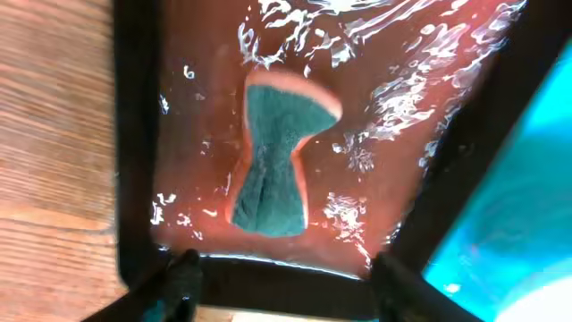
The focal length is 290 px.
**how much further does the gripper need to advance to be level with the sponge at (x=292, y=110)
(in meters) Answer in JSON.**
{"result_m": 0.066}

